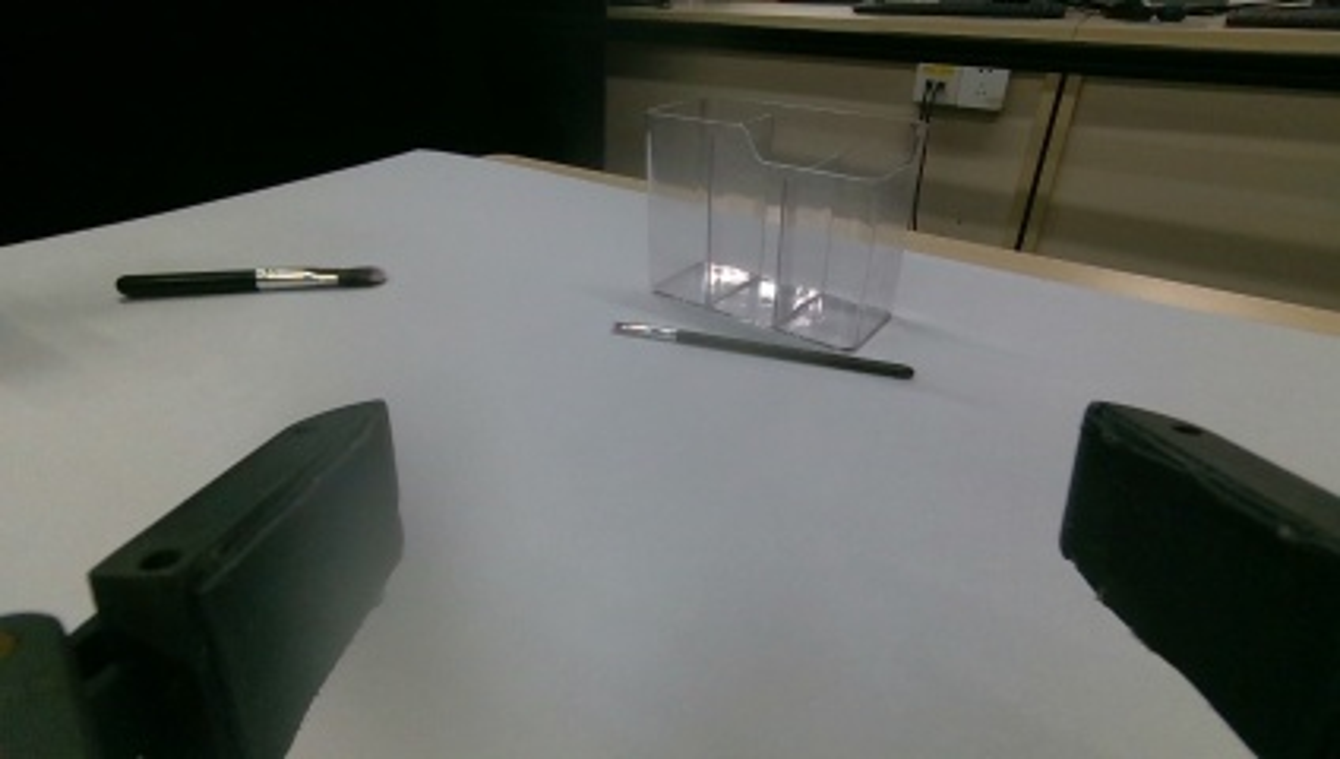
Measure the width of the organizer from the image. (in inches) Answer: About 5.1 inches.
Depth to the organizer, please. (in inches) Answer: About 12.4 inches.
